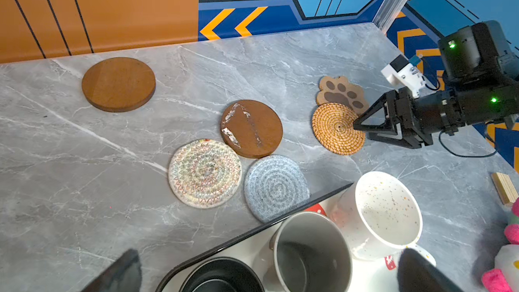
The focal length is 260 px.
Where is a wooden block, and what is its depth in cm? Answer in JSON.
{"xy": [502, 182], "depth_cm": 52.0}
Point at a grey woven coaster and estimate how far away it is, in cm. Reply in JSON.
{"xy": [275, 185], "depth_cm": 40.7}
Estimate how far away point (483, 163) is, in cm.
56.0
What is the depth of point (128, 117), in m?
0.416
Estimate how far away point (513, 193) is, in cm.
51.1
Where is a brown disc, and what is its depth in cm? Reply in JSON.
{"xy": [118, 84], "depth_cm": 43.4}
